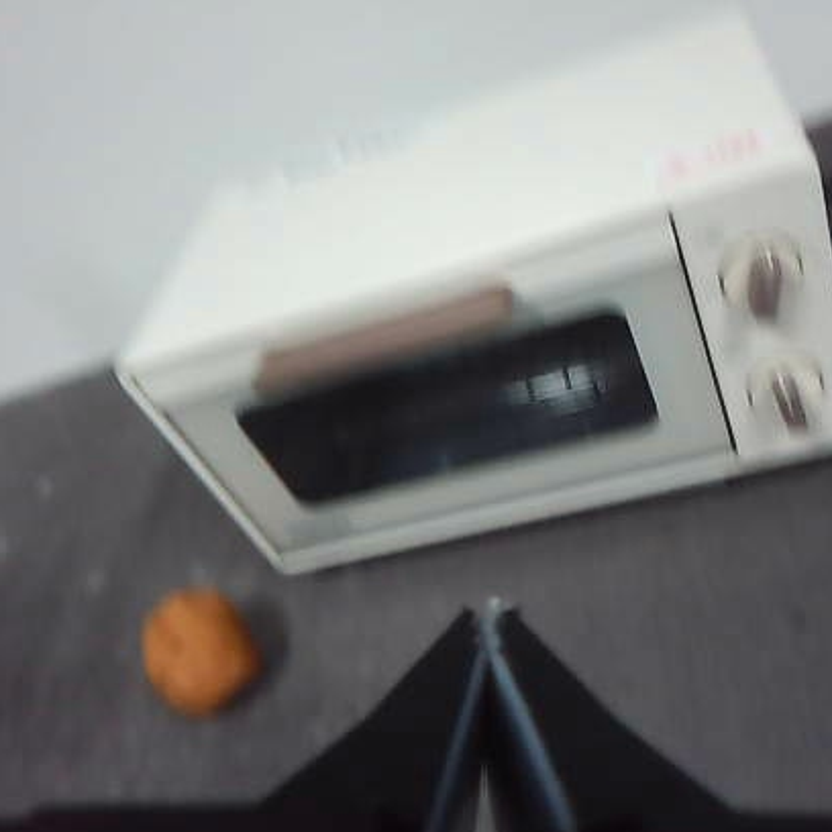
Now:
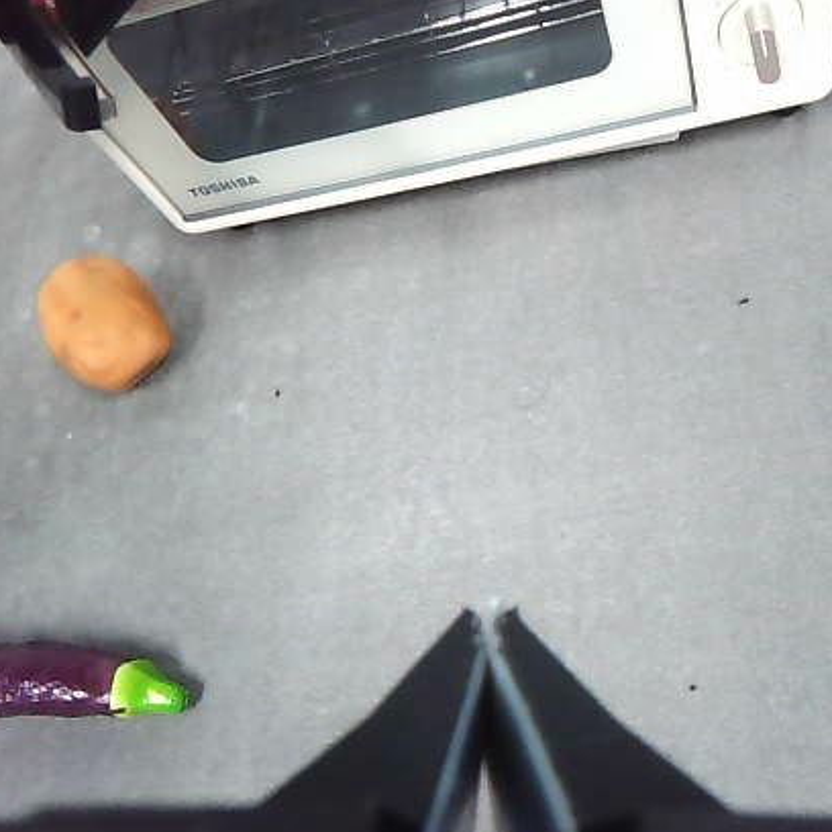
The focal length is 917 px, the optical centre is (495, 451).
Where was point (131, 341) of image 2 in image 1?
[222, 665]
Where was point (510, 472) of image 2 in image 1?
hidden
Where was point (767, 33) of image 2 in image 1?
[792, 395]
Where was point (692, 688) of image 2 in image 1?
out of view
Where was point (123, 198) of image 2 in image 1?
[229, 543]
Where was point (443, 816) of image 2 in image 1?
on the gripper
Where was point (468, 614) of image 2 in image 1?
on the gripper
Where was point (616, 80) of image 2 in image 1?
[664, 433]
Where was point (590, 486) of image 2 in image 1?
hidden
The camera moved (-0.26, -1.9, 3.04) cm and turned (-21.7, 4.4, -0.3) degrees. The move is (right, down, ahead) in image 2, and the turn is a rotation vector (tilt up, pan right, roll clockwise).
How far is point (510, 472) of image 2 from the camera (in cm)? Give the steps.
Match in image 1: hidden, so can't triangulate
Estimated depth ≈ 43.8 cm
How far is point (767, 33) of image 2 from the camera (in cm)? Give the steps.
Match in image 1: (792, 395)
Lens distortion: small
With the camera's turn undone = (792, 395) rotated by (21.7, -4.4, 0.3) degrees = (742, 27)
Shift in x = 742 − 767 = -25 px
Pixels from centre = 742 − 495 = 247 px
Depth = (focal length × move right − pixels from centre × move ahead) / shift = (917 × (-0.26) − 247 × 3.04) / (-25) = (-238.42 − 750.88) / (-25) = -989.3 / (-25) = 39.6 cm
